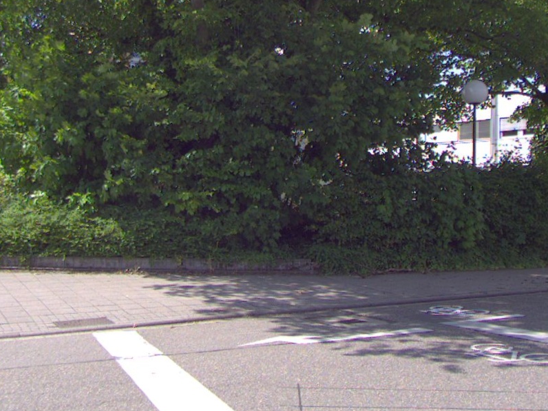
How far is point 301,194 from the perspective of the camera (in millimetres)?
12678

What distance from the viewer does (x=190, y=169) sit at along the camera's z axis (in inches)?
474

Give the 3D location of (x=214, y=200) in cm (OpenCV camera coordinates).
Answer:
(-113, -9, 1262)

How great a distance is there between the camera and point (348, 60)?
13014 mm

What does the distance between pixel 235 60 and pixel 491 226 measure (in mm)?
6461

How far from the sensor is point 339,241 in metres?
12.8

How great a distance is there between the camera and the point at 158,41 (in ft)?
47.2

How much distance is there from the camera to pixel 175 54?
13816mm

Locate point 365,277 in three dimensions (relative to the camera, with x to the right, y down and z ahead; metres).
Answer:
(1.61, 1.25, 12.58)

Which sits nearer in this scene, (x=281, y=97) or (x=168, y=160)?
(x=281, y=97)

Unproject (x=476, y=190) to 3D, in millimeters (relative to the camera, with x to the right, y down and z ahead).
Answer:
(4082, -310, 14591)

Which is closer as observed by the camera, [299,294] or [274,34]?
[299,294]

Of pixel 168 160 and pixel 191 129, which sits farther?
pixel 168 160

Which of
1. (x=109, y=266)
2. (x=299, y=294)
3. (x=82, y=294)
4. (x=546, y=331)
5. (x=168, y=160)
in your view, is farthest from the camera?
(x=168, y=160)

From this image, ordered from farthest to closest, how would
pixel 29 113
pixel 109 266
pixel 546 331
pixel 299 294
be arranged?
pixel 29 113 → pixel 109 266 → pixel 299 294 → pixel 546 331

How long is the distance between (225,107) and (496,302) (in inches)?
237

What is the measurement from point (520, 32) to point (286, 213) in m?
7.14

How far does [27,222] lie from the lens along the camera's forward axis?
1157 cm

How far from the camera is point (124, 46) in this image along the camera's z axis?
16366mm

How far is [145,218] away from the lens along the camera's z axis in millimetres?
11974

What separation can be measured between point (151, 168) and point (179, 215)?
0.98m

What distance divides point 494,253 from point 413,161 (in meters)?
2.51

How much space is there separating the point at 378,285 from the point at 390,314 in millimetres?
2492
